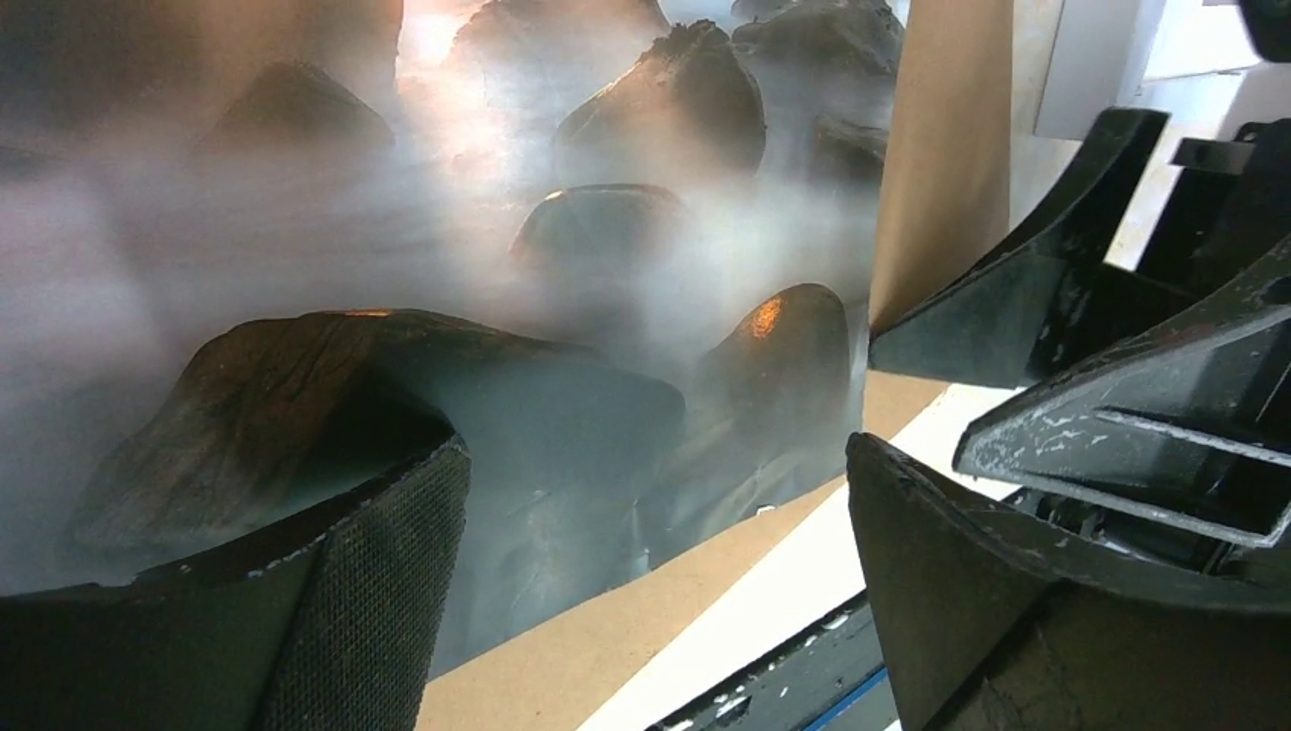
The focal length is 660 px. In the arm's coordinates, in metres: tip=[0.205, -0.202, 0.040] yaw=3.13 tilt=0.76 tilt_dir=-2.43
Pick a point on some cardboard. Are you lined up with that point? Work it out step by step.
Cardboard: at (535, 686)
Going straight down, the gripper lands at: (593, 405)
Error right in the picture ≈ -0.021 m
Error up in the picture ≈ -0.091 m
Picture right, in the arm's axes = (cos(yaw), sin(yaw)) = (cos(3.13), sin(3.13)) = (-1.000, 0.012)
Picture up, in the arm's axes = (-sin(yaw), cos(yaw)) = (-0.012, -1.000)
Move = error right × picture right + error up × picture up = -0.021 × (-1.000, 0.012) + (-0.091) × (-0.012, -1.000) = (0.022, 0.091) m
Goal = tip + move = (0.205, -0.202) + (0.022, 0.091) = (0.227, -0.111) m
Distance to move = √(0.022² + 0.091²) = 0.094 m
Lined up (within 0.02 m)? 0.094 ≥ 0.02, so no
